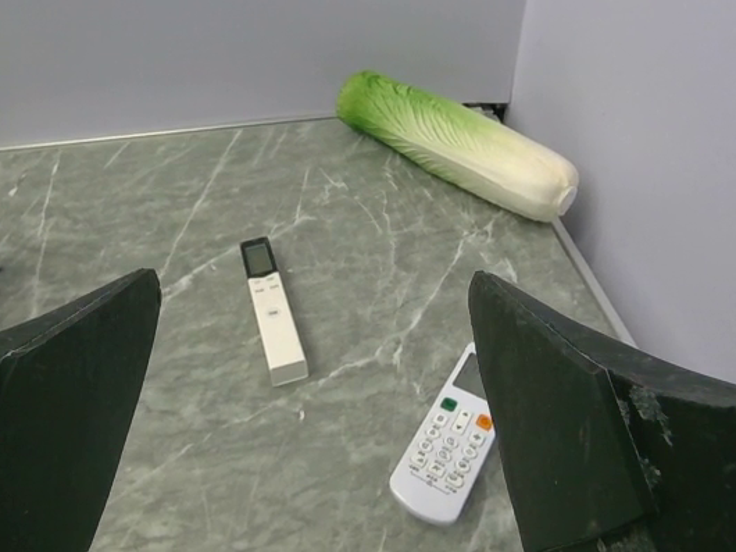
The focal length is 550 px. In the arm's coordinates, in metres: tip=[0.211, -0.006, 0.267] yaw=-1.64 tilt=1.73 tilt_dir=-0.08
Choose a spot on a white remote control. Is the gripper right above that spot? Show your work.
White remote control: pixel (433, 477)
Where the gripper would land: below the picture
Offset right in the picture ≈ 0.049 m
Offset up in the picture ≈ 0.054 m
Picture right, in the arm's axes = (cos(yaw), sin(yaw)) = (cos(-1.64), sin(-1.64)) = (-0.069, -0.998)
Picture up, in the arm's axes = (-sin(yaw), cos(yaw)) = (0.998, -0.069)
Move = offset right × picture right + offset up × picture up = 0.049 × (-0.069, -0.998) + 0.054 × (0.998, -0.069) = (0.051, -0.053) m
Target = tip + move = (0.211, -0.006) + (0.051, -0.053) = (0.262, -0.059) m
Length of the move = √(0.051² + (-0.053)²) = 0.074 m
Lined up (within 0.02 m)? 0.074 ≥ 0.02, so no
